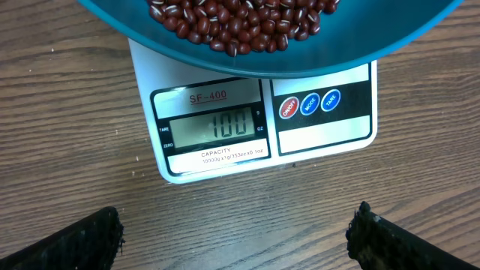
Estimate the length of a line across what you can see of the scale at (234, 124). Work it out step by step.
True size ≈ 15.5 cm
Opposite edges: (144, 110), (375, 131)
Size in the image = √((375 − 144)² + (131 − 110)²) = 232 px
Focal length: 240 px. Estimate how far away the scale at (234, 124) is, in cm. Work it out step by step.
Distance = focal length × true size / size in the image = 240 × 15.5 / 232 = 16.0 cm
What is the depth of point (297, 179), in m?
0.184
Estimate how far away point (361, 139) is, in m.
0.170
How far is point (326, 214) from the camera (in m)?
0.190
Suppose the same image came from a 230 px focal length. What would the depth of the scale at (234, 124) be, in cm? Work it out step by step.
Distance = focal length × true size / size in the image = 230 × 15.5 / 232 = 15.4 cm
